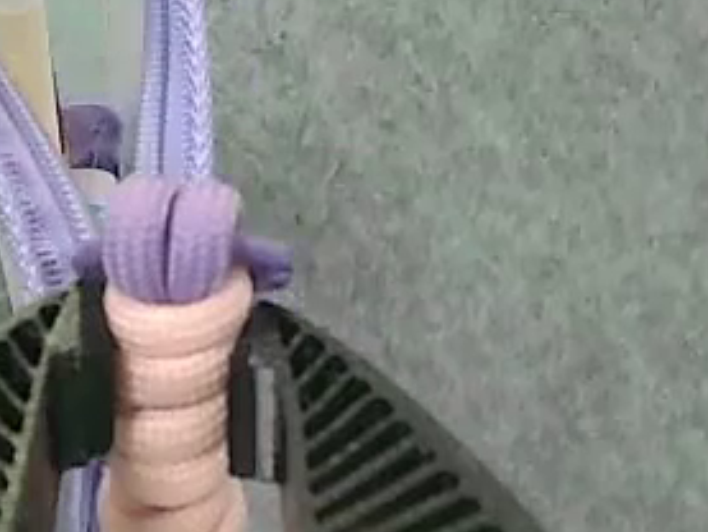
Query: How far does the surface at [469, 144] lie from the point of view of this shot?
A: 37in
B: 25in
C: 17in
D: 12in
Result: C
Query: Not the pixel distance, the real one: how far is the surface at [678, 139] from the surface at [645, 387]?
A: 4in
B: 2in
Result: A
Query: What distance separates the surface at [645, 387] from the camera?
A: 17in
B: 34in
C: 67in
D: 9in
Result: A
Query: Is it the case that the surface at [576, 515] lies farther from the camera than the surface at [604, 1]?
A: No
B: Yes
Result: A
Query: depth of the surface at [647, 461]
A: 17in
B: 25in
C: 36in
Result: A
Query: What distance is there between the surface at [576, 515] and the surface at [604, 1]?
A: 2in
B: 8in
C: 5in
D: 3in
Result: B
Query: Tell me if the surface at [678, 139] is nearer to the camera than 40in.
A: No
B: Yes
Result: B
